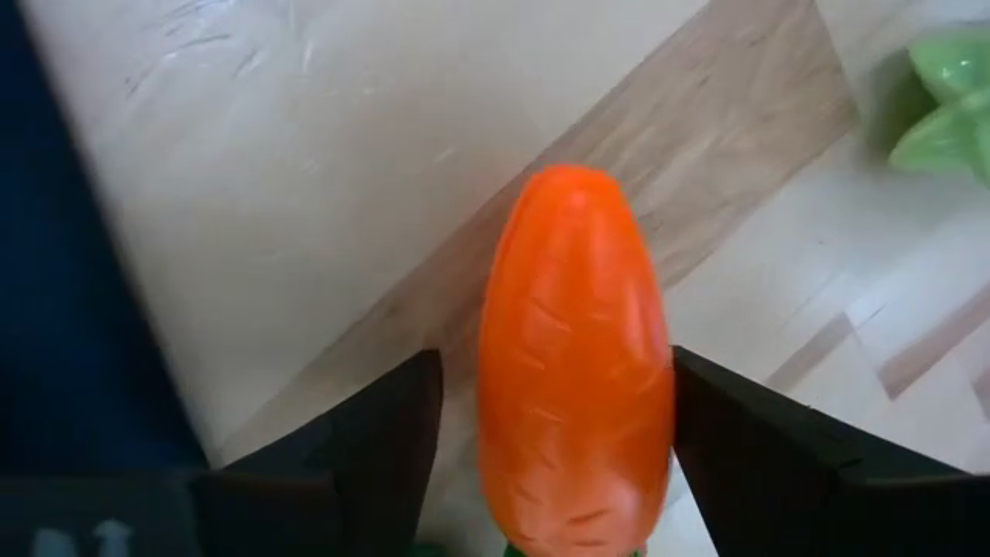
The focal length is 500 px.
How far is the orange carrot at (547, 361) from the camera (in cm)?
8.5
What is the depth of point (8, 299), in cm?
7.9
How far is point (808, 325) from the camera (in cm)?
13.6
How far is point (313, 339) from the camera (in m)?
0.100
